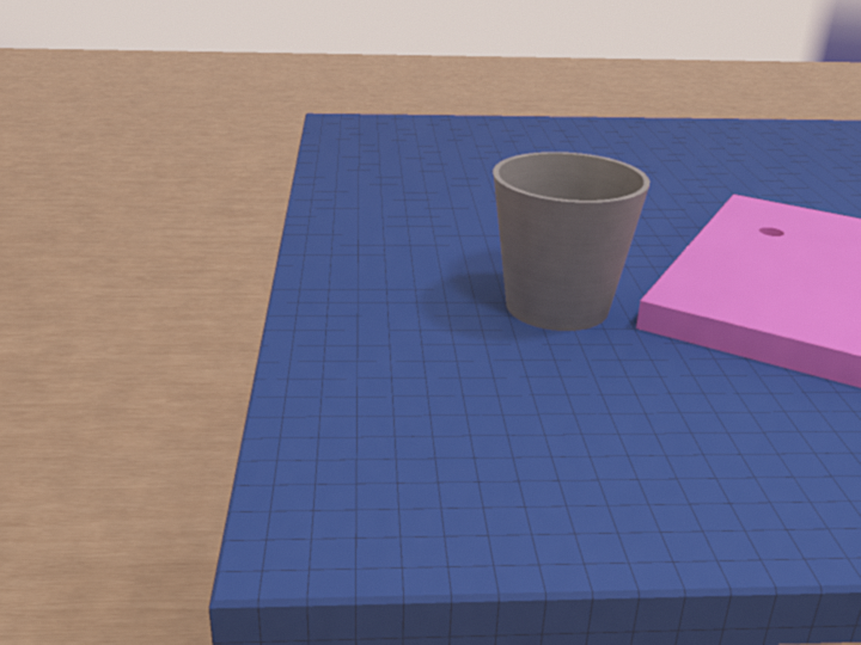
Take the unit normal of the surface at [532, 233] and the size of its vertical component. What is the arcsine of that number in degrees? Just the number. 9
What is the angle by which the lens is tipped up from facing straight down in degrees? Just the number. 63
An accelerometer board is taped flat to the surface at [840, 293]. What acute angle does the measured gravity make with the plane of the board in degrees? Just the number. 90
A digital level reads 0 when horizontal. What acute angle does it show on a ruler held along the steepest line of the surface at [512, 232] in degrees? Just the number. 81
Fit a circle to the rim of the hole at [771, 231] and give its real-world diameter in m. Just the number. 0.017
